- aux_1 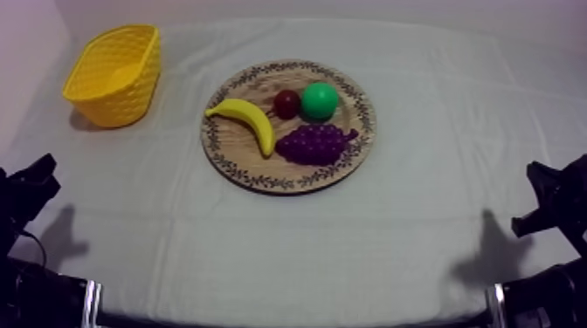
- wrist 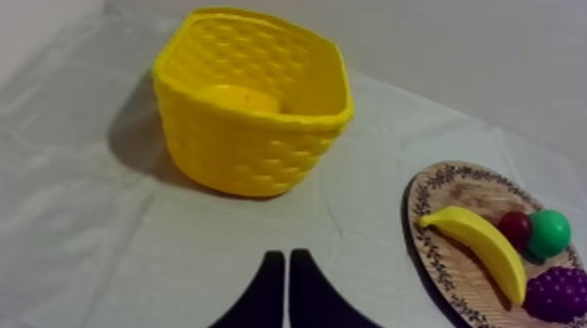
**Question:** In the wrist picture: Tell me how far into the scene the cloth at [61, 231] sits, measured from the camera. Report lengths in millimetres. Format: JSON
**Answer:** {"result_mm": 295}

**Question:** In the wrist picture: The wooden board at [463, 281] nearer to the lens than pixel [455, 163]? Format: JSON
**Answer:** {"result": true}

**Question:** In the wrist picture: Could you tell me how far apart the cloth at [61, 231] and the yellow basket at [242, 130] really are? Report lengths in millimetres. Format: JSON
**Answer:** {"result_mm": 185}

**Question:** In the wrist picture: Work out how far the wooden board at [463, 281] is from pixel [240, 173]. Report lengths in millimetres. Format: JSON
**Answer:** {"result_mm": 257}

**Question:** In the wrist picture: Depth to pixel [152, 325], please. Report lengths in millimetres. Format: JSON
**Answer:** {"result_mm": 261}

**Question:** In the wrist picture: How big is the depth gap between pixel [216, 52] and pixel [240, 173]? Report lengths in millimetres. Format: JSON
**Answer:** {"result_mm": 133}

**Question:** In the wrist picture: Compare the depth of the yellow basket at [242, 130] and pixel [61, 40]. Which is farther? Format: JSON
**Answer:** {"result": "pixel [61, 40]"}

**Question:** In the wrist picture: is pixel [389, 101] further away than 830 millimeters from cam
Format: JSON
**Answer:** {"result": false}

